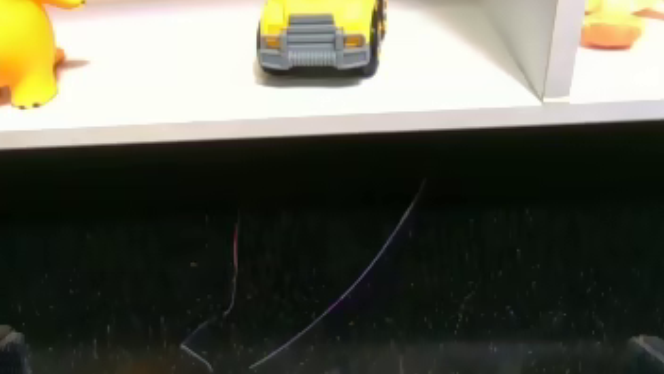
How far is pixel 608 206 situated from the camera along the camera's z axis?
38.6cm

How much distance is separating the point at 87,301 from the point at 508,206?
25.8 centimetres

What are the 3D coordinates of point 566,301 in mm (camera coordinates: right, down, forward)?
(120, 58, 322)

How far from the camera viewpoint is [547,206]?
389 millimetres

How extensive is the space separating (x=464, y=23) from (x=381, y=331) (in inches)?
7.86

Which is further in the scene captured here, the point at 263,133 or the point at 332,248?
the point at 332,248

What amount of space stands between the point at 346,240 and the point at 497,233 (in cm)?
8.9

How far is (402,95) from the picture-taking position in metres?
0.32

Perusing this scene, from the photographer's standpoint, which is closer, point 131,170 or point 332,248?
point 332,248

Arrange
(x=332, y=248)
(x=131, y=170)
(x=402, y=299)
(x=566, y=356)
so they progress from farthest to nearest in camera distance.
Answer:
(x=131, y=170) → (x=332, y=248) → (x=402, y=299) → (x=566, y=356)

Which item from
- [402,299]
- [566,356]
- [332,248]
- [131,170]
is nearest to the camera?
[566,356]

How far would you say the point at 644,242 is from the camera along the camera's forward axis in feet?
1.17

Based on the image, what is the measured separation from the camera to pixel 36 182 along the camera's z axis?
443 millimetres

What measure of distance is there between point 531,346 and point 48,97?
28.3 centimetres

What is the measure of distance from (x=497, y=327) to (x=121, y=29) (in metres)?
0.31

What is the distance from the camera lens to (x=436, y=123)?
0.31 meters

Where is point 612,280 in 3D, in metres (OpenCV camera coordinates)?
(0.147, 0.049, 0.333)

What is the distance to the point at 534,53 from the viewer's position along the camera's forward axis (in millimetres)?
316

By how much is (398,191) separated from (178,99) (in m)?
0.16

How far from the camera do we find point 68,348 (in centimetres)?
30.5

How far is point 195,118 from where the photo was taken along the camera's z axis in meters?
0.30

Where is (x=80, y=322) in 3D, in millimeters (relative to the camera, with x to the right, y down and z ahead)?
(-136, 73, 321)

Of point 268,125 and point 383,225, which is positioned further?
point 383,225
